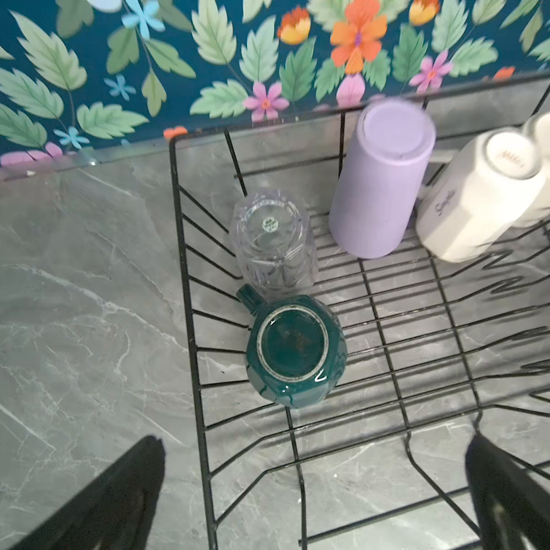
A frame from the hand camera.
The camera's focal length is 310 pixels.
- Tell me whether the lilac tumbler needs to go down or up in the image to reach the green mug.
[A] down
[B] up
- A
- Toward the wallpaper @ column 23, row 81: does the green mug go closer to the camera or farther from the camera?
[A] farther
[B] closer
- A
- Relative to the photo, should the green mug be pushed down or up so it arrives at the wallpaper?
[A] down
[B] up
- B
- is the green mug on the right or left of the robot hand in this shot?
[A] right
[B] left
- B
- Along the gripper's pointing axis, does a displacement of 0.35 metres bring the fingertips beyond the plane level with the lilac tumbler?
[A] No
[B] Yes
- B
- Quick check: is the wallpaper left or right of the hand in the frame?
[A] left
[B] right
- A
